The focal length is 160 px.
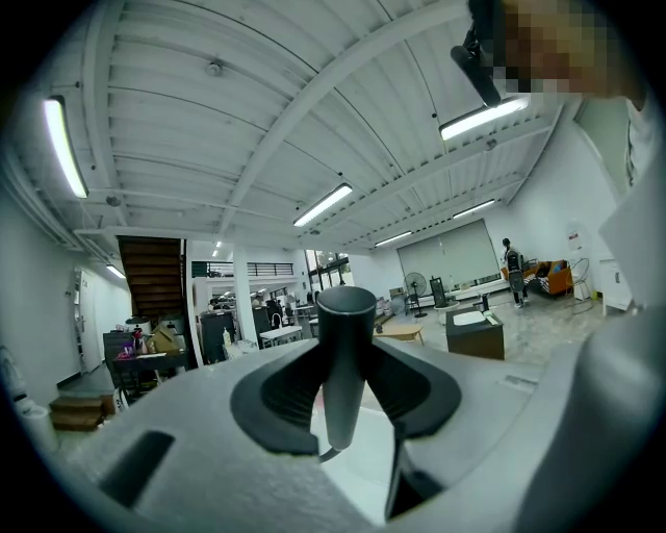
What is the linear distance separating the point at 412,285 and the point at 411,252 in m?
1.480

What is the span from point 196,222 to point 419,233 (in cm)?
615.8

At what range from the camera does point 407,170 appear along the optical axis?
216.9 cm

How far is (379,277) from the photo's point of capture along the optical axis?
19.253 feet

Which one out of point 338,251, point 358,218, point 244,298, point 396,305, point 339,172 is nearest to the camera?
point 339,172

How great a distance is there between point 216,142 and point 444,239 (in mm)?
6469

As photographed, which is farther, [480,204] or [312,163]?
[480,204]

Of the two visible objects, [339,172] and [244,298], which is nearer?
[339,172]

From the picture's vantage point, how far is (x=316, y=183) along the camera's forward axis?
218.9cm

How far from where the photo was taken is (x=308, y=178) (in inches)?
80.52

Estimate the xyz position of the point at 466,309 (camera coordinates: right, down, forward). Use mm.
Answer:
(1565, 565, 1564)

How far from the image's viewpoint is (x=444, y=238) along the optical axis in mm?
5053

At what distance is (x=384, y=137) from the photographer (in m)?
1.537

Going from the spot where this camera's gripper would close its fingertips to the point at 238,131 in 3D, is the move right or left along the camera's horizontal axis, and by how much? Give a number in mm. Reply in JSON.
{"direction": "left", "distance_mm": 983}

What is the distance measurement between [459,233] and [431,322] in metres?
3.336

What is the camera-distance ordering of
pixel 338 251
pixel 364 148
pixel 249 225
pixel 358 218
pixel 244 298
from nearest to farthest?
1. pixel 364 148
2. pixel 244 298
3. pixel 249 225
4. pixel 358 218
5. pixel 338 251

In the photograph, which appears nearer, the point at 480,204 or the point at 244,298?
the point at 244,298

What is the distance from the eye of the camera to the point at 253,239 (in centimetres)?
308.2

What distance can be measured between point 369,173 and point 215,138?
200.6 cm

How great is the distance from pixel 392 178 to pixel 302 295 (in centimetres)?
527.4

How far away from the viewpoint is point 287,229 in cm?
352.2

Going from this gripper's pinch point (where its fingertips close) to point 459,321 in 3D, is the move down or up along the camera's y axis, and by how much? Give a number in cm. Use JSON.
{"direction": "down", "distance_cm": 52.2}

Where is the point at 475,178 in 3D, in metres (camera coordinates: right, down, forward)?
(2.850, -1.775, 2.417)

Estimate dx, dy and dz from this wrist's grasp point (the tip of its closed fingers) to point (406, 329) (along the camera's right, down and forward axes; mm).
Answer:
(1166, 1088, 2365)

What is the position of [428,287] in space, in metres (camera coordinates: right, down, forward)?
(3.420, 0.929, 5.477)

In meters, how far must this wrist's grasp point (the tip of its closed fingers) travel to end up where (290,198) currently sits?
2.677

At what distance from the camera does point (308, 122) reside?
1224 millimetres
